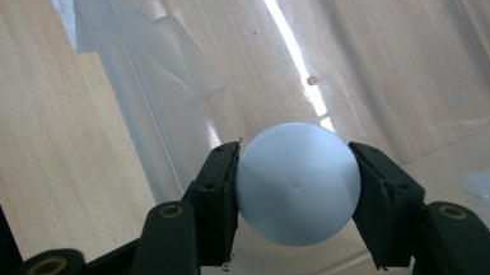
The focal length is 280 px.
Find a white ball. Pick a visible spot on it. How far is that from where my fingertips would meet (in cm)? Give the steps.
Where the fingertips would meet: at (291, 162), depth ≈ 11.2 cm
White ball: at (298, 186), depth ≈ 8.1 cm
Forward = object depth - fingertip depth = 8.1 - 11.2 = -3.1 cm
Right of the fingertips ≈ 0.0 cm
Down from the fingertips ≈ 0.5 cm
Straight-line distance = √(forward² + right² + down²) = √((-3.1)² + 0.0² + 0.5²) = 3.1 cm
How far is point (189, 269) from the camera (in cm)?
5.1
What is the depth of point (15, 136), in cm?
18.6
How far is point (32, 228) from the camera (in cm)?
18.4
